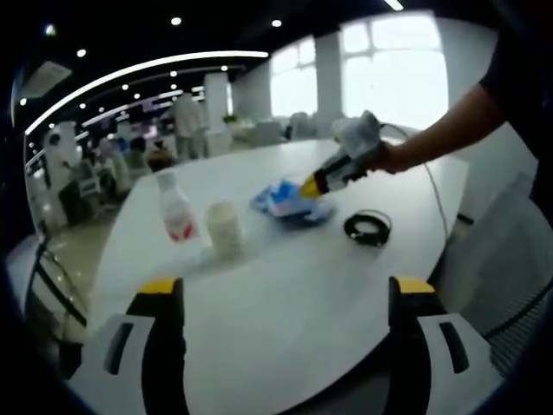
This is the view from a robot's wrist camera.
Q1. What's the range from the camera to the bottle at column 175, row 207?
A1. Close to 25.6 centimeters.

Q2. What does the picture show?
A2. A person's arm holds a yellow-tipped gripper at a blue and white packet on a white table, with a bottle, a cup and a coiled black cable nearby in an office.

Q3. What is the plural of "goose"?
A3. Geese

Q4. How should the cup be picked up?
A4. Gently, by its sides, kept upright

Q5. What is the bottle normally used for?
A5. Holding a drink

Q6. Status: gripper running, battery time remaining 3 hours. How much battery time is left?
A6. The battery has 3 hours remaining.

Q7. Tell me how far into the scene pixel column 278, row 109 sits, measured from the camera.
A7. Roughly 415.9 centimeters from the viewpoint.

